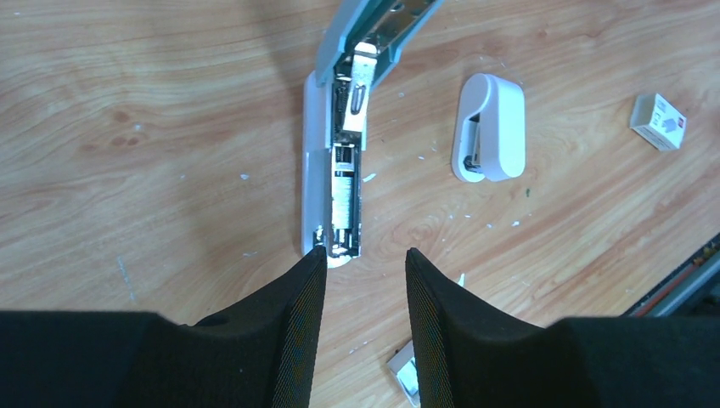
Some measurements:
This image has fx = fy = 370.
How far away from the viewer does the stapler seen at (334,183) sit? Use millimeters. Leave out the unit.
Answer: 177
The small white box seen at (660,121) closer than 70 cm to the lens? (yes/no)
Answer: Yes.
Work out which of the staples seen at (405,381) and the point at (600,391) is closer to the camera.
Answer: point at (600,391)
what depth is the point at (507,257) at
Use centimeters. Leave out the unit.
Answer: 27.0
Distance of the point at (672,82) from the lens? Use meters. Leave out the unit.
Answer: 0.349
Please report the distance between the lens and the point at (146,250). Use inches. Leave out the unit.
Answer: 6.7
